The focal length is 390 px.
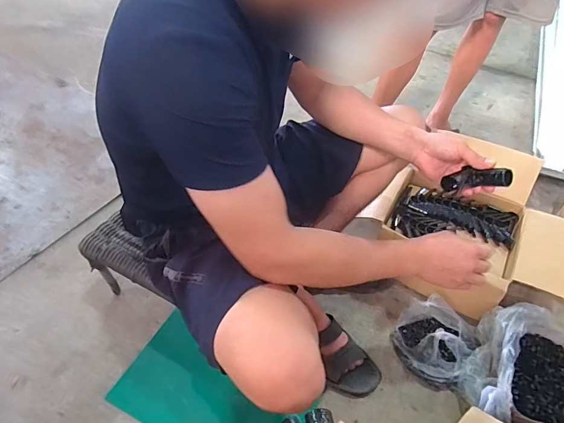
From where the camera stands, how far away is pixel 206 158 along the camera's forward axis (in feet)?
1.61

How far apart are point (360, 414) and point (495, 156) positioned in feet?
2.54

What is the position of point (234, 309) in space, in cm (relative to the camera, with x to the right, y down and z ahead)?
(-6.3, 13.0, 51.0)

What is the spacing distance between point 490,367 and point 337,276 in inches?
19.30

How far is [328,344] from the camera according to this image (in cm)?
81.8

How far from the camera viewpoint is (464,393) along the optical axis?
802mm

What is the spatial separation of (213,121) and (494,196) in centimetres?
88.2

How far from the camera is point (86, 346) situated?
2.921ft

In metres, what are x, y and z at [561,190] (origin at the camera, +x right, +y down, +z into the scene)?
(0.882, -0.068, 1.217)

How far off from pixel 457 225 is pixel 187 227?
0.73 metres

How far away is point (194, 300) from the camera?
0.58 m

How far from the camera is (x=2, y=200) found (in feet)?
3.98

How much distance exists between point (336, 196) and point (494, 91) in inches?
48.24

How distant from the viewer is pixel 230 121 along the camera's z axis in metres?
0.47

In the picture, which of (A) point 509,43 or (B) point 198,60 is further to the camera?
(A) point 509,43

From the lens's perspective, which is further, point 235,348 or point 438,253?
point 438,253

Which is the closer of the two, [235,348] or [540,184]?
[235,348]

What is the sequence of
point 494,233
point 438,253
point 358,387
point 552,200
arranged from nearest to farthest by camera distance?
point 438,253 < point 358,387 < point 494,233 < point 552,200

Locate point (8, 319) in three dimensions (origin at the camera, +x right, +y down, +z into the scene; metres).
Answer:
(-0.653, 0.258, 0.920)

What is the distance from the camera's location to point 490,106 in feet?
5.26

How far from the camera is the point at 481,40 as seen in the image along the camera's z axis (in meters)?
1.21

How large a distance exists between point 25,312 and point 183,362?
0.42 m

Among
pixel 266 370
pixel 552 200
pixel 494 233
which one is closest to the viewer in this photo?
pixel 266 370
